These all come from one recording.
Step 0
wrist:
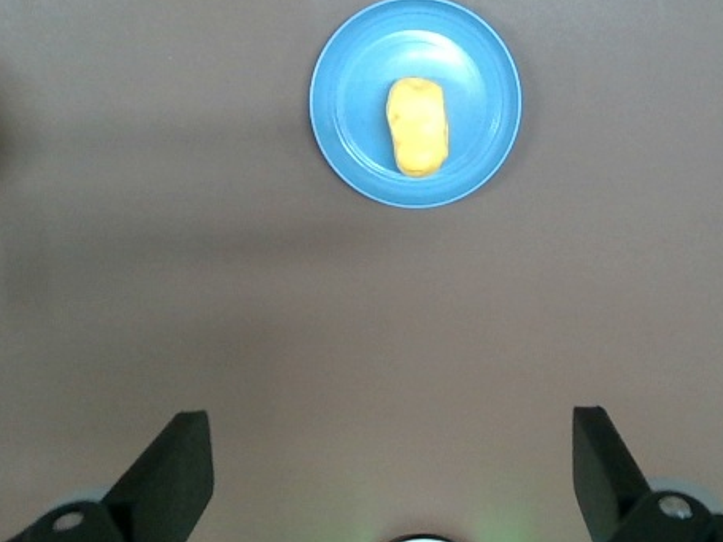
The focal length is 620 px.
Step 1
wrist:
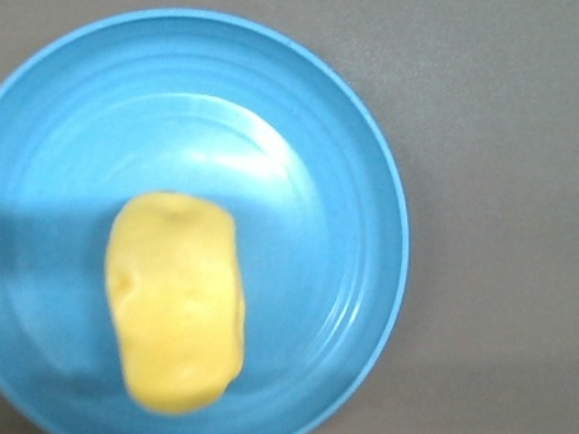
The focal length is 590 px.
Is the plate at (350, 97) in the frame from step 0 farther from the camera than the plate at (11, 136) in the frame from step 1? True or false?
true
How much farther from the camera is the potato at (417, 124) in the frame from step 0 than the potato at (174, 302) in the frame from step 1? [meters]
0.326 meters
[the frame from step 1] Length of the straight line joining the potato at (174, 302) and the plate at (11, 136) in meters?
0.103 meters
